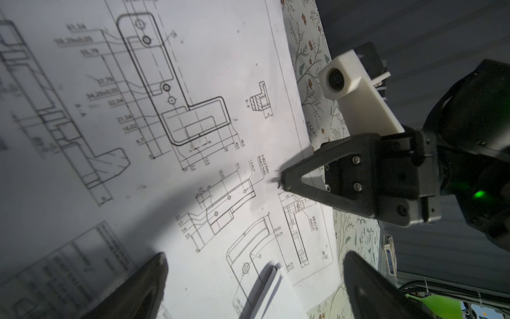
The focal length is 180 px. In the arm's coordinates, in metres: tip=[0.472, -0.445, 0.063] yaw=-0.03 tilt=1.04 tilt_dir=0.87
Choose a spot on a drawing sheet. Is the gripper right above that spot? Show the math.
Drawing sheet: at (153, 129)
Going straight down, the gripper lands at: (211, 252)
Gap right in the picture ≈ -0.047 m
Gap up in the picture ≈ 0.067 m
Picture right, in the arm's axes = (cos(yaw), sin(yaw)) = (cos(-0.03), sin(-0.03)) = (1.000, -0.030)
Picture up, in the arm's axes = (-sin(yaw), cos(yaw)) = (0.030, 1.000)
Move = gap right × picture right + gap up × picture up = -0.047 × (1.000, -0.030) + 0.067 × (0.030, 1.000) = (-0.045, 0.068) m
New position = tip + move = (0.472, -0.445) + (-0.045, 0.068) = (0.427, -0.377) m
Length of the move = √((-0.045)² + 0.068²) = 0.082 m
Lined up (within 0.02 m)? 0.082 ≥ 0.02, so no
